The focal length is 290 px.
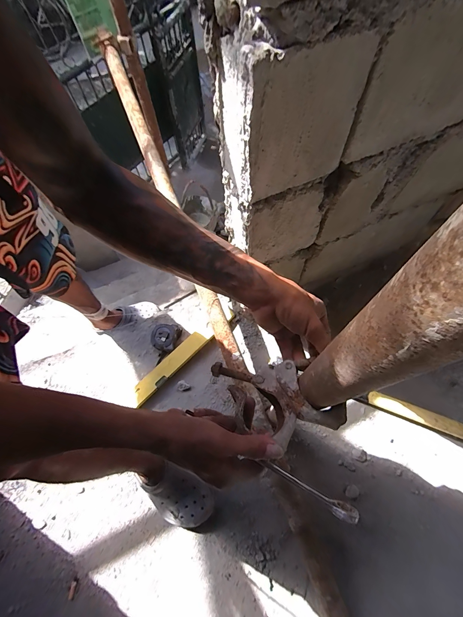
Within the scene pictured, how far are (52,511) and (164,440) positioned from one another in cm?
68.3

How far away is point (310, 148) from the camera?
1.367 ft

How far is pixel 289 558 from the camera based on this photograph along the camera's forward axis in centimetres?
66.2

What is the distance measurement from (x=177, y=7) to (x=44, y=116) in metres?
2.465

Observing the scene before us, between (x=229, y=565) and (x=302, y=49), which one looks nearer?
(x=302, y=49)

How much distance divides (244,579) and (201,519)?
0.546 ft

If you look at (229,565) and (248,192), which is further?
(229,565)

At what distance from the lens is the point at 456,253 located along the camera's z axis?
3.62 inches

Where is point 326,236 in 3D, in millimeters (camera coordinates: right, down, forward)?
(217, -165, 653)

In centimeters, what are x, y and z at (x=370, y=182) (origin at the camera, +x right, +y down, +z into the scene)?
(26.3, -23.8, 54.2)

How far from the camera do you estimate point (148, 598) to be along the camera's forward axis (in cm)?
64.0

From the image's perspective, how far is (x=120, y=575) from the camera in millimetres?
663

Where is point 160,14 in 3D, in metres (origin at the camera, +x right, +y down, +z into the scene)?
(-0.425, -1.771, 1.723)

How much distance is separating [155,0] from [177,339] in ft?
6.885

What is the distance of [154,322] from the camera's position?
3.056 ft

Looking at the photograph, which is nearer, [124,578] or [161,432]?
[161,432]

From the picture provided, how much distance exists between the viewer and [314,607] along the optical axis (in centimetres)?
62.3

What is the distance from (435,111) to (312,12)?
11.91 inches

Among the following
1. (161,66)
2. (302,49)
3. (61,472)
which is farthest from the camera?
(161,66)

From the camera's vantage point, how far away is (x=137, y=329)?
0.919m

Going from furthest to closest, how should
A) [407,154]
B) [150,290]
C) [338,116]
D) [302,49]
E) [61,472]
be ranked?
1. [150,290]
2. [407,154]
3. [61,472]
4. [338,116]
5. [302,49]

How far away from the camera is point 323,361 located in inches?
9.31

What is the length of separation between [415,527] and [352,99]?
0.892 metres
